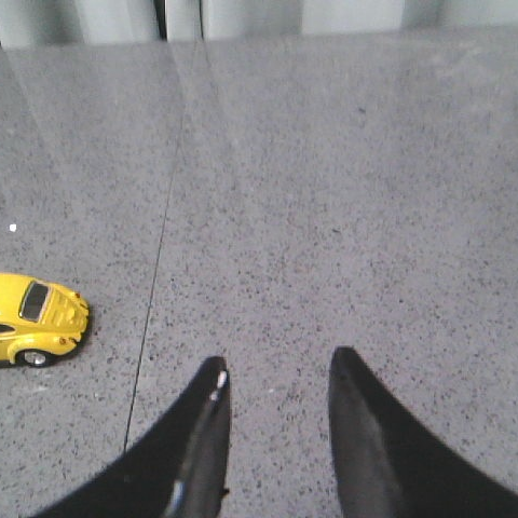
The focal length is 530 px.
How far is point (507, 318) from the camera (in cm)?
31.4
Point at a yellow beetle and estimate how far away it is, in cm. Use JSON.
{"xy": [18, 318], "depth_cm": 28.3}
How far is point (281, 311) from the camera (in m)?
0.323
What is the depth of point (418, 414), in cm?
27.1
